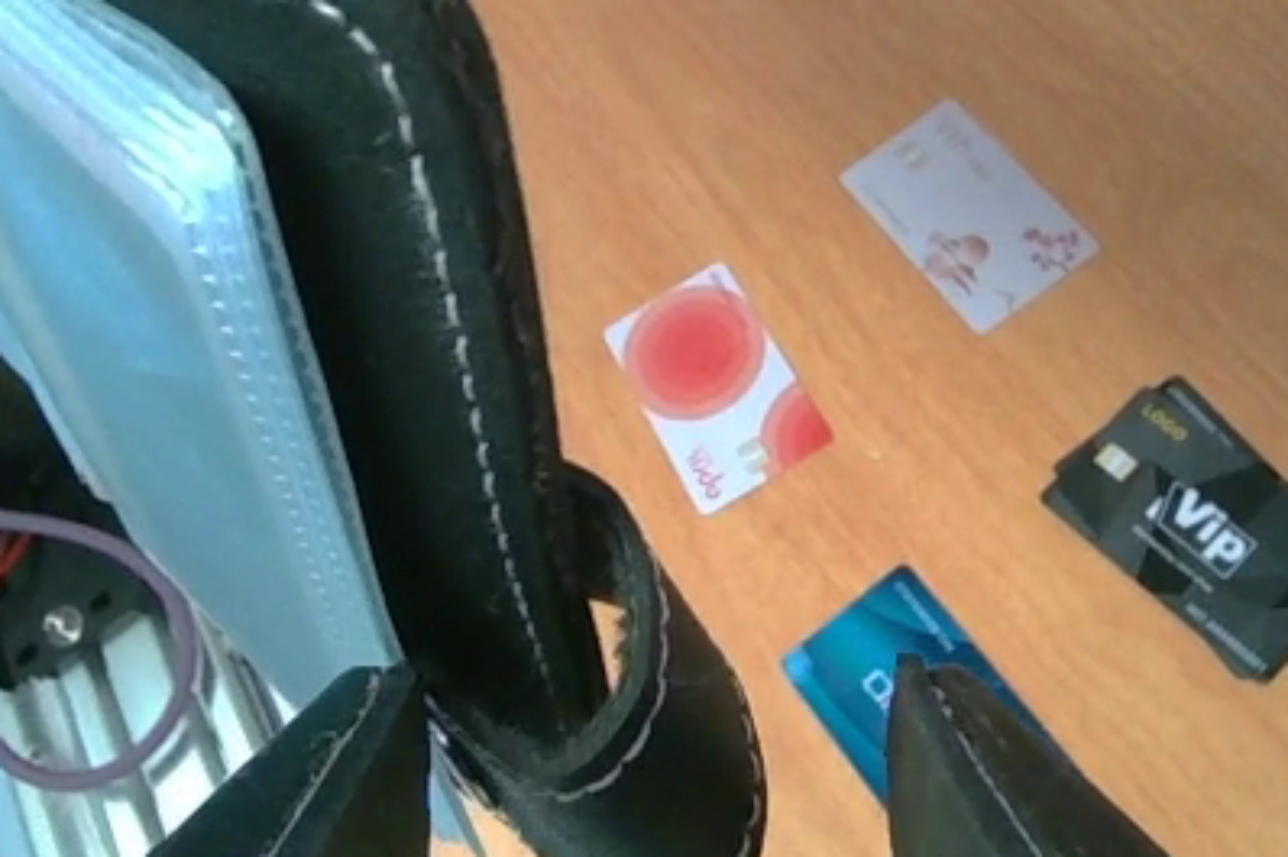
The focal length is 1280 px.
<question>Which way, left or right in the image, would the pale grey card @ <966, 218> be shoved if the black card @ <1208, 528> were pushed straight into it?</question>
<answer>left</answer>
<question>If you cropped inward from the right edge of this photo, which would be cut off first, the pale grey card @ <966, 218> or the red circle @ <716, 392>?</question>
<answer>the pale grey card</answer>
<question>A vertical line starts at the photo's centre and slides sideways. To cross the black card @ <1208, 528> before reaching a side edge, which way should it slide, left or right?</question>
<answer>right</answer>
